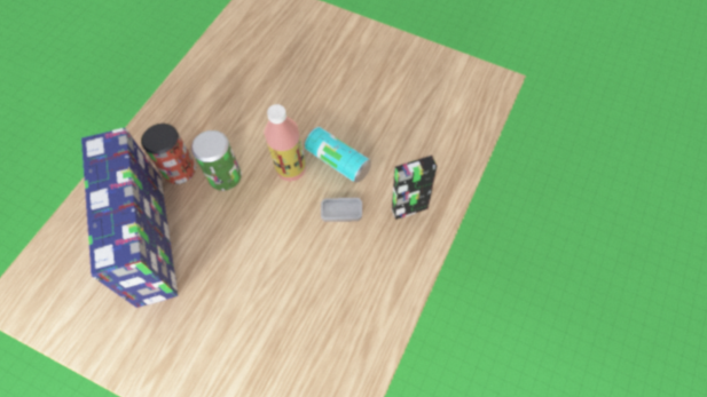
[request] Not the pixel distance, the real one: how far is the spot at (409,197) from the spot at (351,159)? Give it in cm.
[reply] 15
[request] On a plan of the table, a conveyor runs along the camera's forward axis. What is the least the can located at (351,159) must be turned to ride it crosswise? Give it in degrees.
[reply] 38
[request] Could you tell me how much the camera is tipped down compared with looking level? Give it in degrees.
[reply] 64
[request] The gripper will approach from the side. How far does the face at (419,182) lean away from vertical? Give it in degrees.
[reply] 0
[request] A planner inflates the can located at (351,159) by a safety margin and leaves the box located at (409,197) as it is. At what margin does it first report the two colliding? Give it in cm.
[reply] 8
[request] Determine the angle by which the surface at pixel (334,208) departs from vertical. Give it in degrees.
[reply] 89
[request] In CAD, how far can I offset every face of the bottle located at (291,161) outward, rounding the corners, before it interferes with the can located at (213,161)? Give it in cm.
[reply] 7
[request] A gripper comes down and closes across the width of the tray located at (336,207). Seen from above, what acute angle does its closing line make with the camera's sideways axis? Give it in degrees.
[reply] 87
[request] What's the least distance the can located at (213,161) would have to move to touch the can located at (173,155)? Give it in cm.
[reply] 3
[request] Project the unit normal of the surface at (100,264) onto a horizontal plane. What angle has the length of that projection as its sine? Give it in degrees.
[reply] 0
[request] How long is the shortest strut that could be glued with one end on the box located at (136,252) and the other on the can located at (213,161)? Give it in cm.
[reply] 9
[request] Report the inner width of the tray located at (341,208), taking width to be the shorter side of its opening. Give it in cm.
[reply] 4
